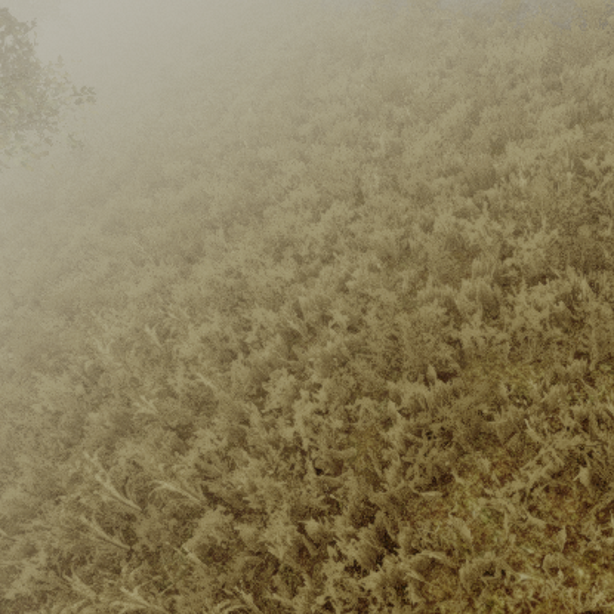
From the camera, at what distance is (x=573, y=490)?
322 cm

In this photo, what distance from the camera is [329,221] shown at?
21.4 ft

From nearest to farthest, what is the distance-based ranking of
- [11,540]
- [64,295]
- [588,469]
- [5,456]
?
[588,469] < [11,540] < [5,456] < [64,295]

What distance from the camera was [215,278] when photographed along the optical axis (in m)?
6.32

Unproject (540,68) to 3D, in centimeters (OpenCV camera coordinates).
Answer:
(397, -404, 747)

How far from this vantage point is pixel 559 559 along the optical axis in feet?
9.83

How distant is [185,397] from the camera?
5476 millimetres

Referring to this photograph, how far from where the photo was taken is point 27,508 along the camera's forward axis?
5.49m

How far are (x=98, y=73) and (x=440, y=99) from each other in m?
19.9

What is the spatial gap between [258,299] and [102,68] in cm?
2105

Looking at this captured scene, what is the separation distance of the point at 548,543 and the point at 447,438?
111 centimetres

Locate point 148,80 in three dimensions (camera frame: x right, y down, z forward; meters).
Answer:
(-5.55, -8.17, 17.73)

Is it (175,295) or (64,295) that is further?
(64,295)

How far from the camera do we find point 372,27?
37.8 ft

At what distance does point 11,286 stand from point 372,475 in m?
8.36

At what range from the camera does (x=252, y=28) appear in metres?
16.1

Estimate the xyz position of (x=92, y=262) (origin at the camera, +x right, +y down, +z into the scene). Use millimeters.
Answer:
(-3665, -792, 8821)

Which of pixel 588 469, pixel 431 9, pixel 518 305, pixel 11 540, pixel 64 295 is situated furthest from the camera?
pixel 431 9

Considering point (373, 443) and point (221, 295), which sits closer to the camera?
point (373, 443)

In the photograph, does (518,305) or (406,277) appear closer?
(518,305)

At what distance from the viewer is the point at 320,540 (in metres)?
4.01

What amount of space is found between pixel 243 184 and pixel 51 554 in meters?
5.89

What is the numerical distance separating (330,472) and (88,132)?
51.5ft
